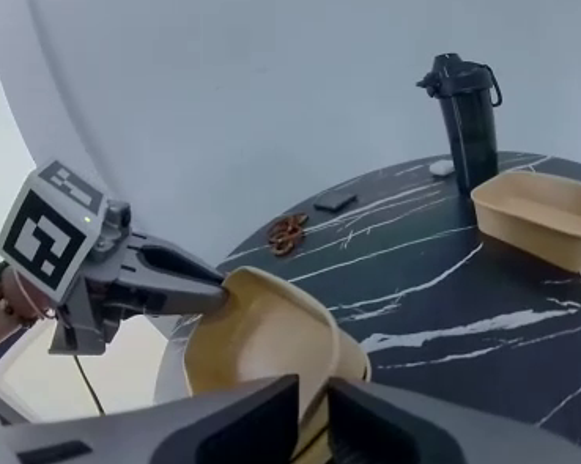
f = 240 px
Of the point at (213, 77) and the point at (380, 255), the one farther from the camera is the point at (213, 77).
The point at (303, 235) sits 0.468 m from the camera.
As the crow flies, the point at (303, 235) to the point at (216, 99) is 0.394 m.
